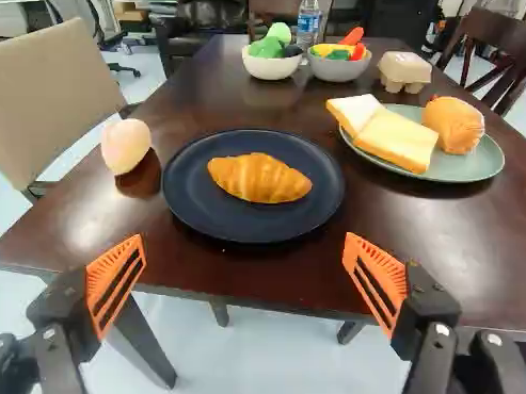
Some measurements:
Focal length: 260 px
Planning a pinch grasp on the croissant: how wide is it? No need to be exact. Edge to edge, the croissant spans 67 millimetres.
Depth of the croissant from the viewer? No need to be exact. In this image, the depth of the croissant is roughly 319 millimetres.
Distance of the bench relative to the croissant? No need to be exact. The segment joining the croissant and the bench has a length of 248 millimetres.
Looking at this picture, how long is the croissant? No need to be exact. Physically, the croissant is about 127 millimetres in length.
